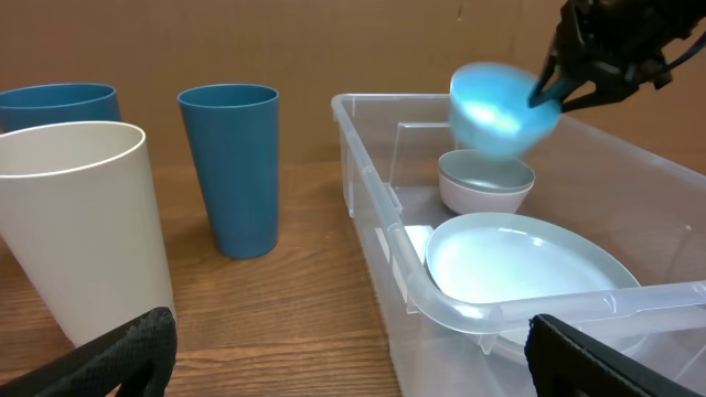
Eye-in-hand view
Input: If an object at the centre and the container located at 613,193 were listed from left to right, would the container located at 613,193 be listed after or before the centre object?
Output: after
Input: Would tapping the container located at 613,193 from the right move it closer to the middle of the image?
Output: yes
